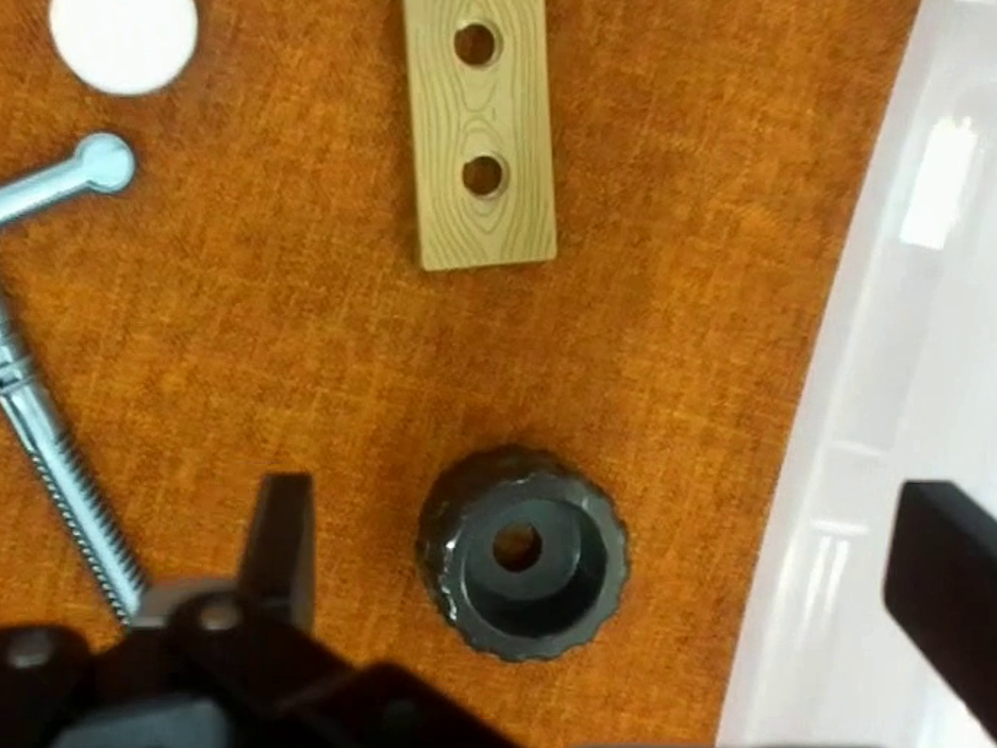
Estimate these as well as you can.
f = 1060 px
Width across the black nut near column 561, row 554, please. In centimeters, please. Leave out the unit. 6
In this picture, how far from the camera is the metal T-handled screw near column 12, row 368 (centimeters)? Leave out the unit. 27
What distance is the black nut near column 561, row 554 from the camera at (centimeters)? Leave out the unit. 31
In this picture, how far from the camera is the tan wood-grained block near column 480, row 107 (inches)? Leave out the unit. 11
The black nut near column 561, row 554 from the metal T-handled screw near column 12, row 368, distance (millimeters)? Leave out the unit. 162
